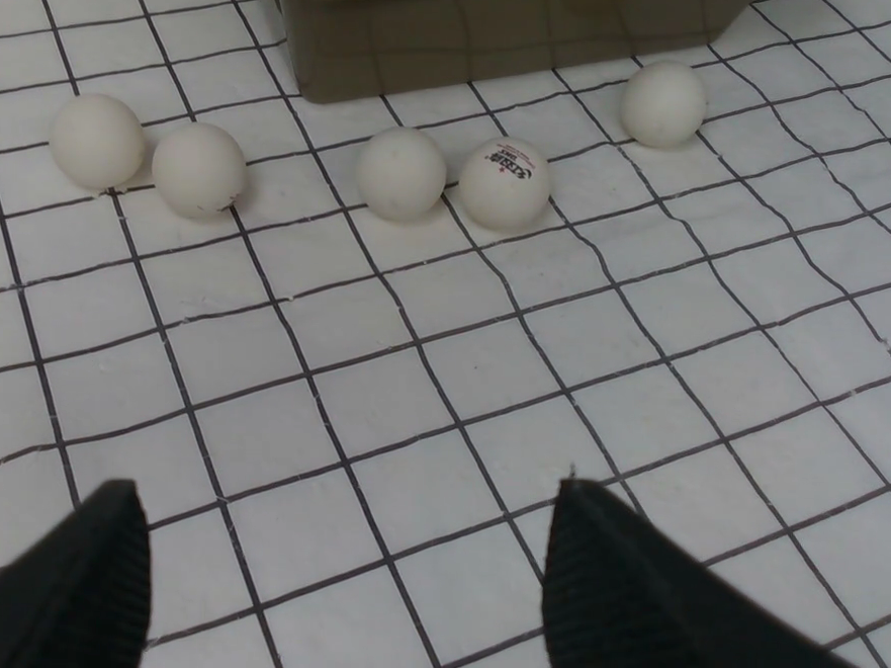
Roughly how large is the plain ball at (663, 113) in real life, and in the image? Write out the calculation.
Real size: about 4.2 cm
Endpoints: (663, 61), (663, 148)
Size in the image = 148 - 61 = 87 px
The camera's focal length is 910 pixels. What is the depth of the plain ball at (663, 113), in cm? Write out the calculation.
Depth = focal length * real size / size in the image = 910 * 4.2 / 87 = 43.9 cm
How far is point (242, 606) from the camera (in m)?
0.309
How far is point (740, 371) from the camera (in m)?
0.387
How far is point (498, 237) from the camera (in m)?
0.419
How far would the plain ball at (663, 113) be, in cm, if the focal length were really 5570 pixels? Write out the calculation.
Depth = focal length * real size / size in the image = 5570 * 4.2 / 87 = 268.9 cm
